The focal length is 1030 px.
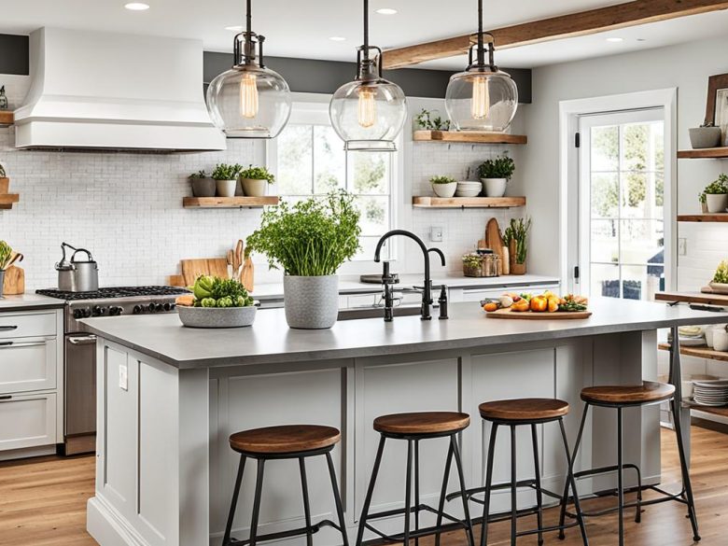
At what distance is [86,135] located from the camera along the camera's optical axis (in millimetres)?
6339

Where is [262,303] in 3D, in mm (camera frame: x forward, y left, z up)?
(6826, 671, -204)

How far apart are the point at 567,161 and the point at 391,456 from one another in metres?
4.21

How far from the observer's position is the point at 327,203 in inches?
304

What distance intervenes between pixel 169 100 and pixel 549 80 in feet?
10.3

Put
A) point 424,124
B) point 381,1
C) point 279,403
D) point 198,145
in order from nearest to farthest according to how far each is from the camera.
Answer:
point 279,403, point 381,1, point 198,145, point 424,124

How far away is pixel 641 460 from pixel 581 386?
0.51 metres

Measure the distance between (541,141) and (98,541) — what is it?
505cm

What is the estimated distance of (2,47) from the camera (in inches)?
257

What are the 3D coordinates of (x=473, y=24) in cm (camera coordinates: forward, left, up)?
(624, -67, 151)

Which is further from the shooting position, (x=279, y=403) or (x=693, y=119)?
(x=693, y=119)

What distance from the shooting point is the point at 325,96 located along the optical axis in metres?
7.65

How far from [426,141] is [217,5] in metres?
2.79

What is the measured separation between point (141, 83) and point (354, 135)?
10.3ft

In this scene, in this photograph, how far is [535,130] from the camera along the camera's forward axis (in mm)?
8360

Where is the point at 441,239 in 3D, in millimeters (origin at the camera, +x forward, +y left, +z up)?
(8308, -632, 272)

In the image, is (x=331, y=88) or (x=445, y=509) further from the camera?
(x=331, y=88)

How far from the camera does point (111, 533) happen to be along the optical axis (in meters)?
4.46

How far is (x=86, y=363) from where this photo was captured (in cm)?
622

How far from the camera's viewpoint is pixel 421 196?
819 cm

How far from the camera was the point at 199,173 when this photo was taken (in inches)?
285

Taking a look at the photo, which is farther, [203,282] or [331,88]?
[331,88]

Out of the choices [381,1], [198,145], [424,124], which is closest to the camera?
[381,1]
